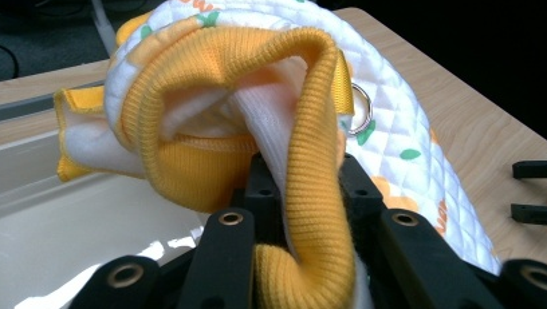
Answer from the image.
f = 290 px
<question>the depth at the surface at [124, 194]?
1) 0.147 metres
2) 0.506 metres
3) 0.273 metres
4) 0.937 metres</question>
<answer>3</answer>
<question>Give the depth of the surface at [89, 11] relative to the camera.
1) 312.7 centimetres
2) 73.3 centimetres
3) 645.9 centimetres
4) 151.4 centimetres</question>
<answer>4</answer>
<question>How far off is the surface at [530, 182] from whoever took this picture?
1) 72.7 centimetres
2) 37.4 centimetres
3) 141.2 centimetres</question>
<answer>2</answer>
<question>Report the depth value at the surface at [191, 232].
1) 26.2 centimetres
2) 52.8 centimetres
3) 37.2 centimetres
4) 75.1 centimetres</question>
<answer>1</answer>
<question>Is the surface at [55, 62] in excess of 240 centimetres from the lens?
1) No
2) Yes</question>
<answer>1</answer>
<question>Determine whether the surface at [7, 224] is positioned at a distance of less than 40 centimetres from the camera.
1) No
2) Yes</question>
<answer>2</answer>
